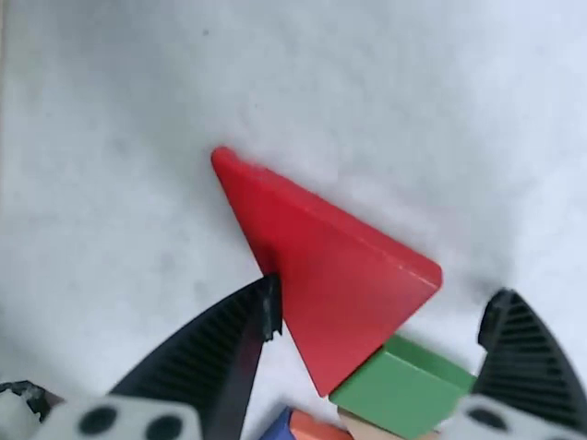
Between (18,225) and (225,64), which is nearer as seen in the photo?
(225,64)

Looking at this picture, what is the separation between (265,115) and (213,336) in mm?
56

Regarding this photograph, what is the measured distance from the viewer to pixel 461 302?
0.130 m

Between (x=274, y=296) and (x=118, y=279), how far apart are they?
0.064 metres

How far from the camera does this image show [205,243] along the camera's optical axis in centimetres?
13.4

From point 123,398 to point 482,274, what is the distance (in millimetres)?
99

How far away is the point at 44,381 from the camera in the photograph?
0.654ft

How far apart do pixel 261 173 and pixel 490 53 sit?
0.200ft

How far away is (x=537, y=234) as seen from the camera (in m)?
0.112

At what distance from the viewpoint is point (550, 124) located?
0.317 ft

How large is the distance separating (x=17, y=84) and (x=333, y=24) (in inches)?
3.42

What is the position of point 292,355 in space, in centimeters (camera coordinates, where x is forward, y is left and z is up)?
(16.2, 0.1, -5.2)

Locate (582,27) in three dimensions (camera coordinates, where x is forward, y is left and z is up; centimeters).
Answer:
(8.5, -5.9, 3.9)

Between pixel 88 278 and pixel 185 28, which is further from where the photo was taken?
pixel 88 278

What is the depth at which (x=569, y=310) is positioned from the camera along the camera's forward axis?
124 mm

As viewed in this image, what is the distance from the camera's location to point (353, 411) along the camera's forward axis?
0.162 metres

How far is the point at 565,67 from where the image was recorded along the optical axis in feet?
0.293

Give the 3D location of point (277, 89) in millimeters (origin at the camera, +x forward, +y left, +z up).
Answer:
(103, 4, 32)

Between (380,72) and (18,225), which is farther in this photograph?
(18,225)

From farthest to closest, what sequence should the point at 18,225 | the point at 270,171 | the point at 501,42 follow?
the point at 18,225, the point at 270,171, the point at 501,42

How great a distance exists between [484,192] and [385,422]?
0.101m

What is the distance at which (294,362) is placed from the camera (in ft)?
0.535

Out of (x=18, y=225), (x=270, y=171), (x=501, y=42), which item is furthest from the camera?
(x=18, y=225)
